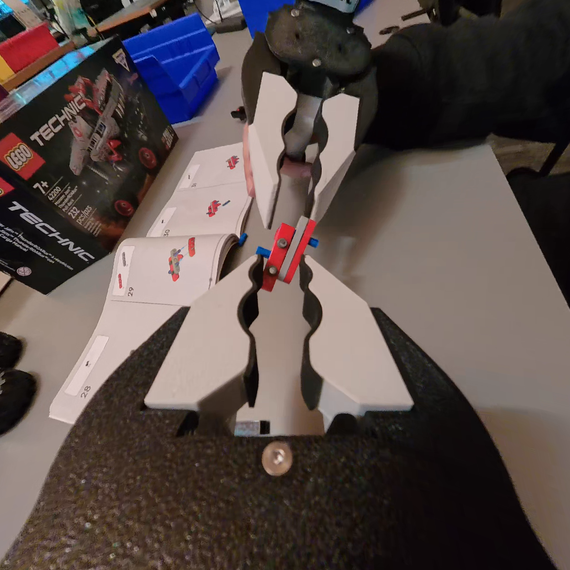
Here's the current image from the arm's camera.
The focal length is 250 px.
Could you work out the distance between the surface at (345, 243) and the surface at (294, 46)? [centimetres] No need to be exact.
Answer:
14 centimetres
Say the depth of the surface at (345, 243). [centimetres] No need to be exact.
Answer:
The surface at (345, 243) sits about 23 centimetres away.
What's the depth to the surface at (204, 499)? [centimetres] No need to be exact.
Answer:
Approximately 4 centimetres.
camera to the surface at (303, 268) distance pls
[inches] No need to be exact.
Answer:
About 5 inches.
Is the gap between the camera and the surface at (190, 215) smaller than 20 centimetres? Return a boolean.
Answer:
False
